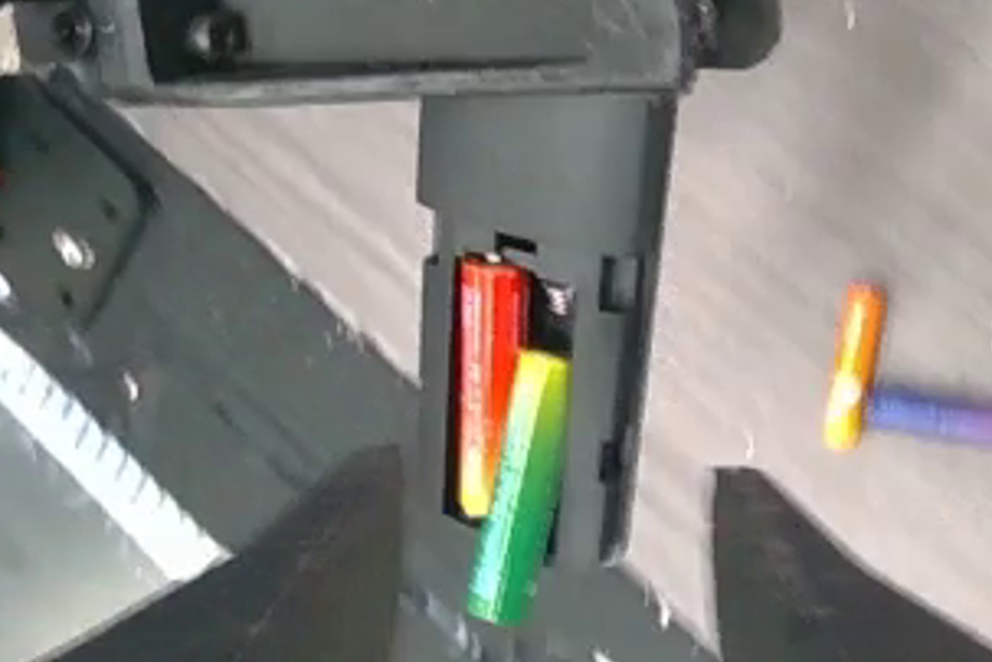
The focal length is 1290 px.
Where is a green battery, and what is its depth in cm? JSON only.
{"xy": [532, 444], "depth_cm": 19.2}
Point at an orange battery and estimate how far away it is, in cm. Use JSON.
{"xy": [489, 283], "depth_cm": 19.1}
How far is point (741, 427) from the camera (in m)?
0.376
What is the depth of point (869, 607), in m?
0.097
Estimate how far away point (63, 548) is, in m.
0.495
